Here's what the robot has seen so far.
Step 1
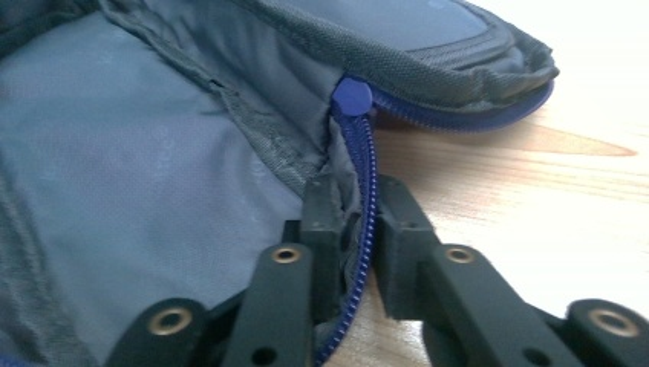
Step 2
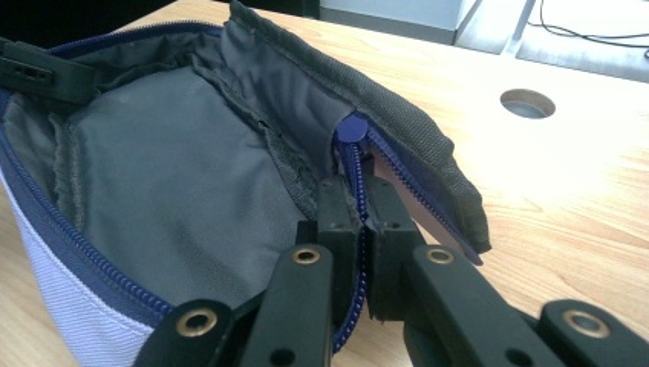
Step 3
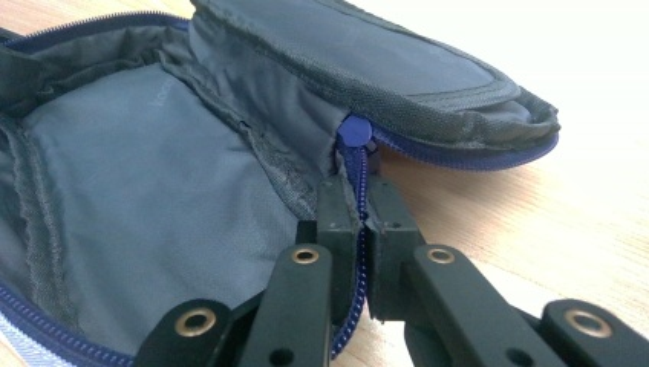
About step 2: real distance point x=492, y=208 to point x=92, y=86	278 mm
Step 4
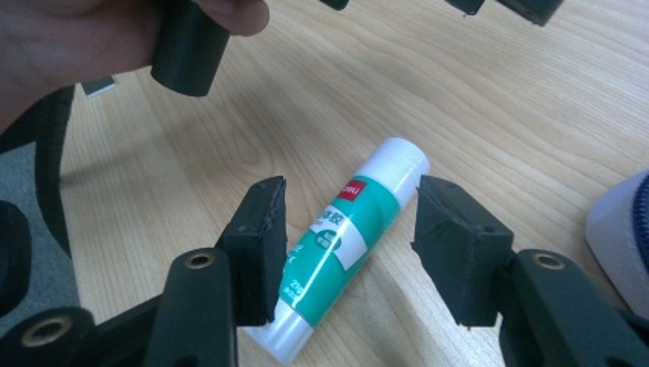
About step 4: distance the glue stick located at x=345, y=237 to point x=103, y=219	127 mm
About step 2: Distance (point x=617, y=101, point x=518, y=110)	94 mm
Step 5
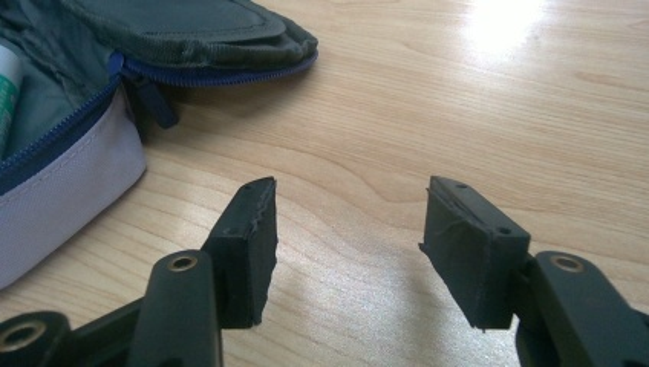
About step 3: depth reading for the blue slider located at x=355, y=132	108 mm
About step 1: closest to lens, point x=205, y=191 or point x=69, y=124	point x=205, y=191
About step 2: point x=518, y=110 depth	325 mm
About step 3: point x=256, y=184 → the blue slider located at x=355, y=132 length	59 mm
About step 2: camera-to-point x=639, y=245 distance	220 mm
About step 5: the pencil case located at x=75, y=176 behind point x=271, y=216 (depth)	39 mm
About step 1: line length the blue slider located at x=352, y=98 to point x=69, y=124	133 mm
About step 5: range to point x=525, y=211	131 mm
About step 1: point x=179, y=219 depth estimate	122 mm
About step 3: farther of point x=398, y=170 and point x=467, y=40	point x=467, y=40
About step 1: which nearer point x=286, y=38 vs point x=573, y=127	point x=286, y=38
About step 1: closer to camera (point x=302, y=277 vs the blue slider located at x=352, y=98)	point x=302, y=277
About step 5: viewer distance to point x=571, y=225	127 mm
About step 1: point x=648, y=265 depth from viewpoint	106 mm
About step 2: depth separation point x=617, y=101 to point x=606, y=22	1368 mm
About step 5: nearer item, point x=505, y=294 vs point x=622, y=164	point x=505, y=294
